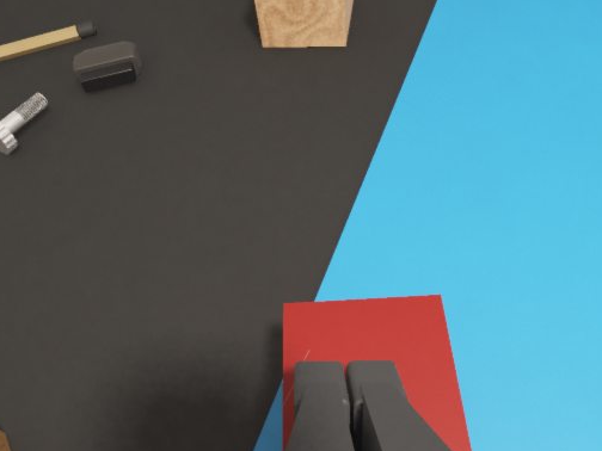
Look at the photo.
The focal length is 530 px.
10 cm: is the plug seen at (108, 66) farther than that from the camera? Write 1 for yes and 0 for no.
1

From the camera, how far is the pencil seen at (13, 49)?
31 cm

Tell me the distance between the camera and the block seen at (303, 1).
27 cm

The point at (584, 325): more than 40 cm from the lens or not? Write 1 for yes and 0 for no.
0

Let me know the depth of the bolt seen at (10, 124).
26 cm

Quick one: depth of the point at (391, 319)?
14 cm

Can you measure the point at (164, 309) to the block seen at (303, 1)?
17 cm

